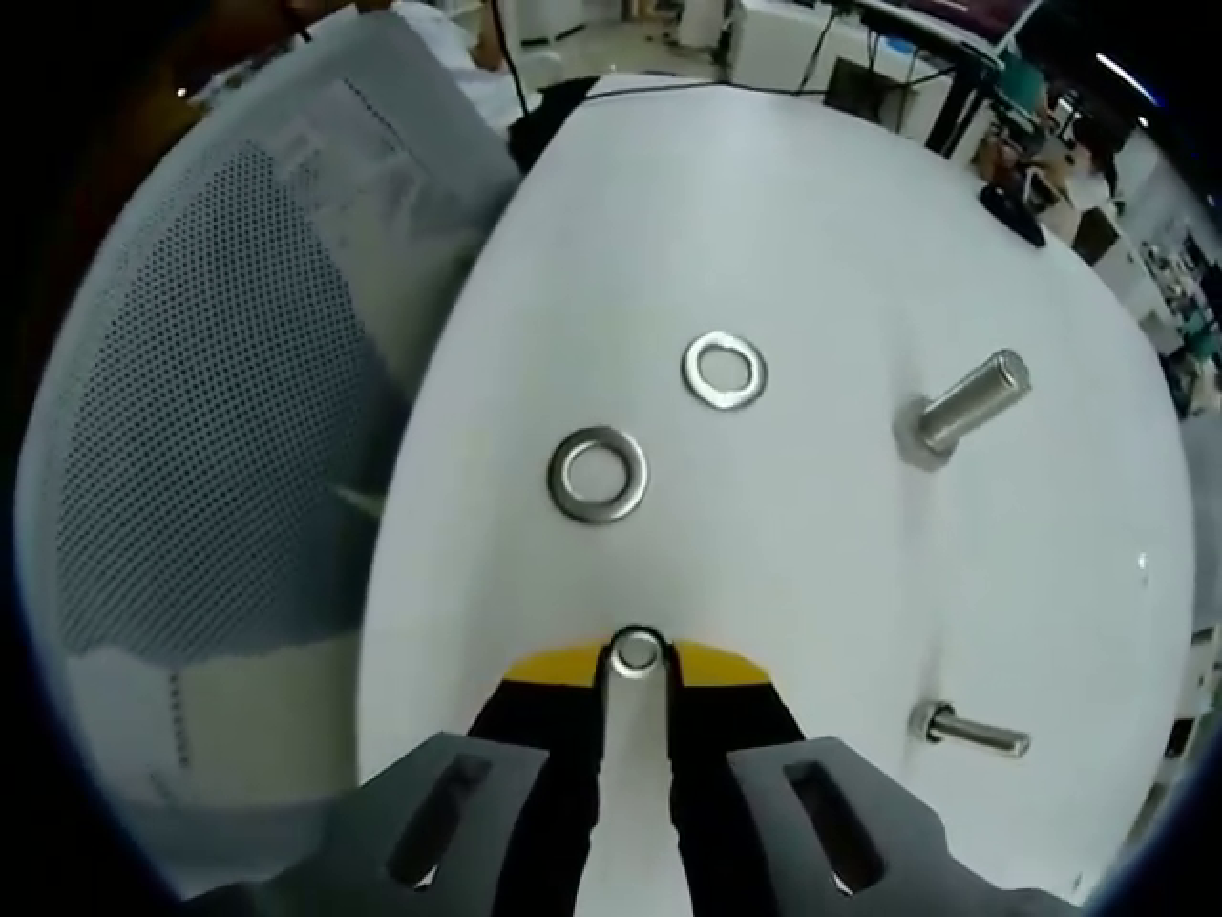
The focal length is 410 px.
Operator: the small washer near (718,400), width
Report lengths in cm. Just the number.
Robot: 3.4
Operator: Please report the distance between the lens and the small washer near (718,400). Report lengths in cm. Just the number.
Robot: 15.0
